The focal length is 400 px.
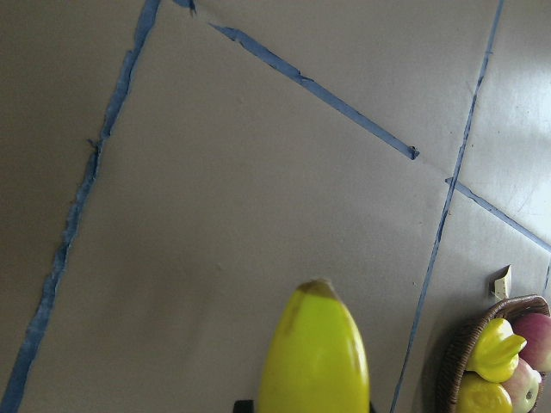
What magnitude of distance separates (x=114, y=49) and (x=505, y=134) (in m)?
0.53

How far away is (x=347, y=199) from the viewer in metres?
0.38

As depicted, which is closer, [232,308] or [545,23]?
[232,308]

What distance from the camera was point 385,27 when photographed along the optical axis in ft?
1.26

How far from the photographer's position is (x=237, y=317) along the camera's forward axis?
317 mm

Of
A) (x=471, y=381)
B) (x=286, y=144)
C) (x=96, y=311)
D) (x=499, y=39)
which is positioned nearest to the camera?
(x=96, y=311)

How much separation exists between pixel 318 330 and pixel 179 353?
19.0 centimetres

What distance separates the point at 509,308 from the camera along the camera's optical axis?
0.55 metres

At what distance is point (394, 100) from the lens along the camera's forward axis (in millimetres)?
405

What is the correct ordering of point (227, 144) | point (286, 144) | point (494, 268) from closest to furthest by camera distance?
point (227, 144)
point (286, 144)
point (494, 268)

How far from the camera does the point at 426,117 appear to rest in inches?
17.40

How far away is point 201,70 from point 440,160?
0.31m

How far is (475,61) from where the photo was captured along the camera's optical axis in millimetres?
491

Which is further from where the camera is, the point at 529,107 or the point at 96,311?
the point at 529,107

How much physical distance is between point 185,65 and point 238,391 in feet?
0.83

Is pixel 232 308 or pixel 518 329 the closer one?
pixel 232 308

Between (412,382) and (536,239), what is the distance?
36.9 cm

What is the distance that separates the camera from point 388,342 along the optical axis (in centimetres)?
44.7

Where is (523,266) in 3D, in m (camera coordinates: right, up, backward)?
(0.404, -0.094, -0.653)

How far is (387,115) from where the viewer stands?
402mm

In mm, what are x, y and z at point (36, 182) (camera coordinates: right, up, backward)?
(-134, 14, -223)

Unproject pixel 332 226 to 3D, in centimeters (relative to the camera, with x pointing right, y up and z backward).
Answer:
(5.3, -1.7, -37.2)

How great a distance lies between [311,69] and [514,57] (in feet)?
1.26
